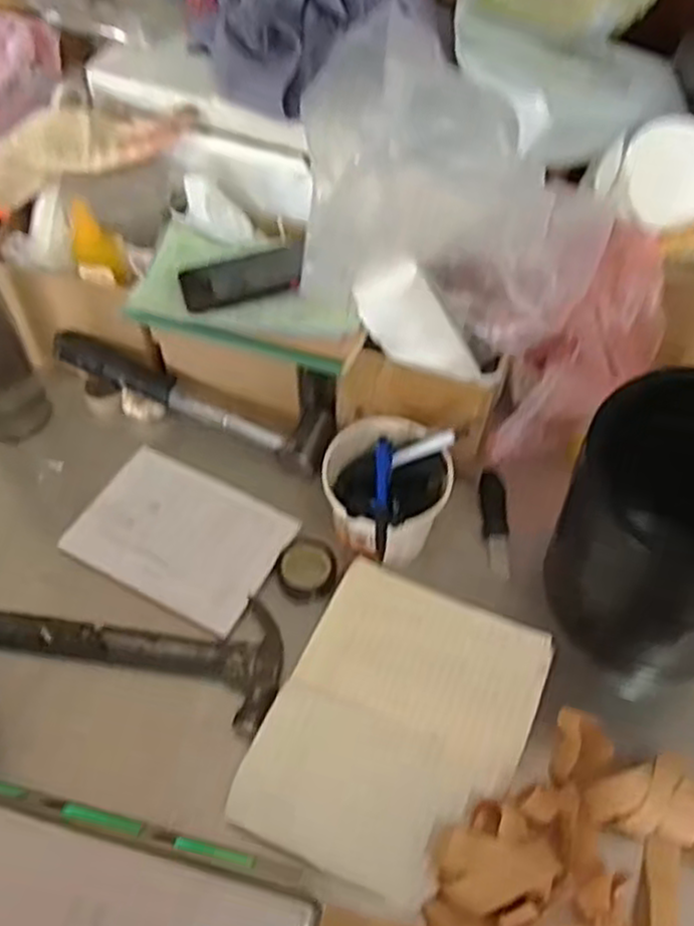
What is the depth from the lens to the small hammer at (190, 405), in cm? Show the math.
Edge pixels: (57, 334), (333, 436)
True span across the line of sight ~ 29.2 cm
Apparent span = sqrt((333 - 57)**2 + (436 - 334)**2) = 294 px
Focal length ~ 760 px
Distance = focal length * true span / apparent span = 760 * 29.2 / 294 = 75.5 cm
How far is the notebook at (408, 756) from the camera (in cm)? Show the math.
Edge pixels: (462, 602), (323, 872)
True span across the line of sight ~ 24.7 cm
Apparent span = sqrt((462 - 323)**2 + (872 - 602)**2) = 304 px
Distance = focal length * true span / apparent span = 760 * 24.7 / 304 = 61.8 cm
